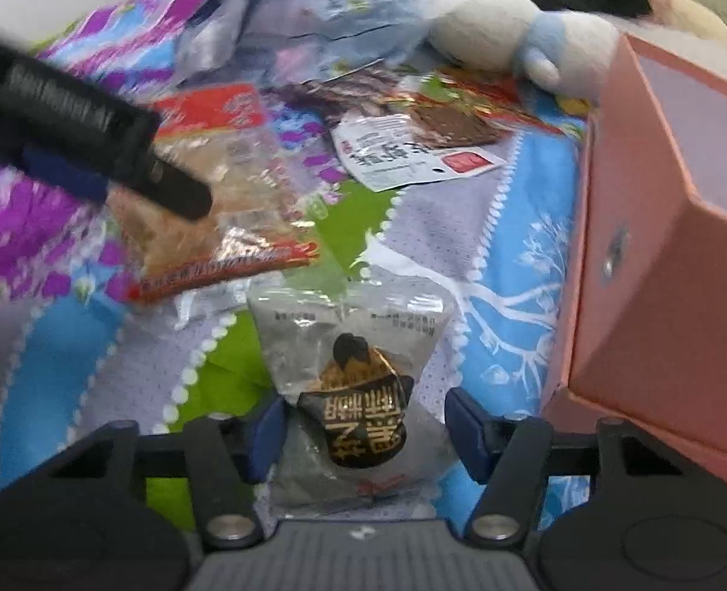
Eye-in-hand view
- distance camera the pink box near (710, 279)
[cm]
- I'd say 9.9 cm.
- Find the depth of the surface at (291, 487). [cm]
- Somewhere near 12.6 cm.
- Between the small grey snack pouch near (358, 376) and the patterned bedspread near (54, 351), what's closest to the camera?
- It looks like the small grey snack pouch is nearer.
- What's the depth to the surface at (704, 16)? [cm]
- Close to 73.9 cm.
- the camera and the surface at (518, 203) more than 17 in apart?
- No
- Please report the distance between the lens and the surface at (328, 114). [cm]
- The camera is 34.8 cm from the surface at (328, 114).
